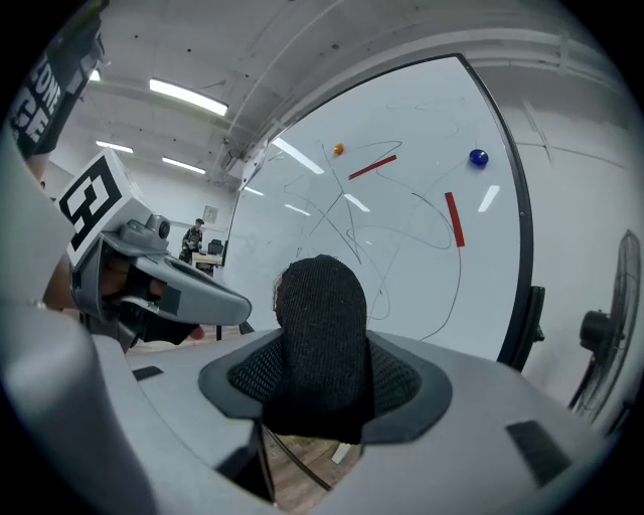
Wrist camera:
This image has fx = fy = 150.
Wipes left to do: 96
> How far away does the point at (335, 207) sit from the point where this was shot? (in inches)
12.5 inches
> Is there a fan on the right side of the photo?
Yes, there is a fan at the right edge.
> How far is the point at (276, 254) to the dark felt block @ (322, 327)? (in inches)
15.4 inches
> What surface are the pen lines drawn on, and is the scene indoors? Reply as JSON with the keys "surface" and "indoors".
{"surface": "whiteboard", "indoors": true}
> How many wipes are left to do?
96 wipes
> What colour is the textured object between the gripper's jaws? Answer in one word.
Black
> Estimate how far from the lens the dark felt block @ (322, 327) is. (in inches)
3.6 inches
